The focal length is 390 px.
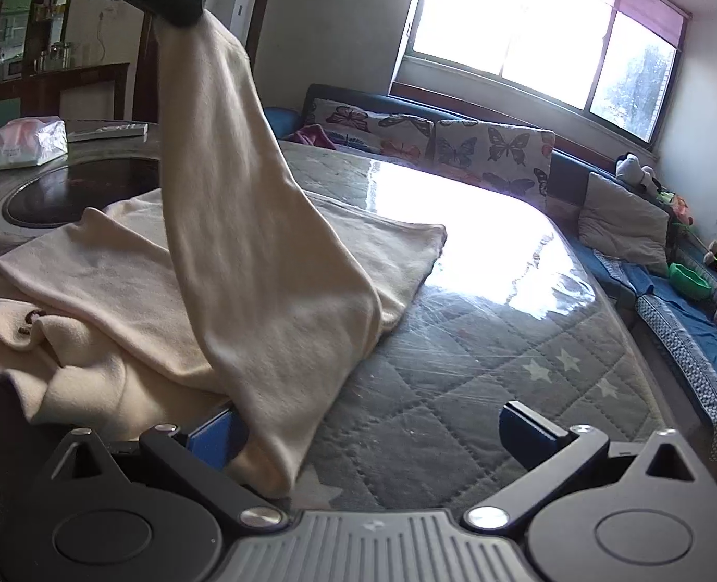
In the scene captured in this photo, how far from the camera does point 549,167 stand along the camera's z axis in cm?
176.6

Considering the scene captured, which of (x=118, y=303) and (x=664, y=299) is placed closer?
(x=118, y=303)

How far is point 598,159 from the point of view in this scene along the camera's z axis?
2.037 metres

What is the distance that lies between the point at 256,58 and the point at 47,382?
2.273m

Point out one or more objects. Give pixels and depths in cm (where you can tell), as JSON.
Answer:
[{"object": "remote", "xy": [108, 131], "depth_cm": 54.8}, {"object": "round dark cooktop", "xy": [76, 190], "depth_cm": 36.2}, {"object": "tissue pack", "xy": [27, 140]}, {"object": "grey quilted table", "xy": [452, 393], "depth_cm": 21.0}]

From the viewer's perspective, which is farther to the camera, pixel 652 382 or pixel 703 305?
pixel 703 305

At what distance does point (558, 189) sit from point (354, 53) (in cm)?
133.9

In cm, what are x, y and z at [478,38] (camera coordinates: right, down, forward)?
(84.2, -184.5, 227.6)

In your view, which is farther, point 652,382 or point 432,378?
point 652,382

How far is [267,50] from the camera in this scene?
6.098 feet

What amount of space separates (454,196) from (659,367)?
4.099 ft

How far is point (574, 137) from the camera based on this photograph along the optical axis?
2352 millimetres

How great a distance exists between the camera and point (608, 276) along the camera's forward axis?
1417 millimetres

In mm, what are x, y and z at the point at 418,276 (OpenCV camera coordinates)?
(46, -12, 297)

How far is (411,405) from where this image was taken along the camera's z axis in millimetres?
197

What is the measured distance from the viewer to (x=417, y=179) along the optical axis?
59.5cm

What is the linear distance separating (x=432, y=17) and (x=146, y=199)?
2787mm

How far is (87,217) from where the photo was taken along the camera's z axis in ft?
0.850
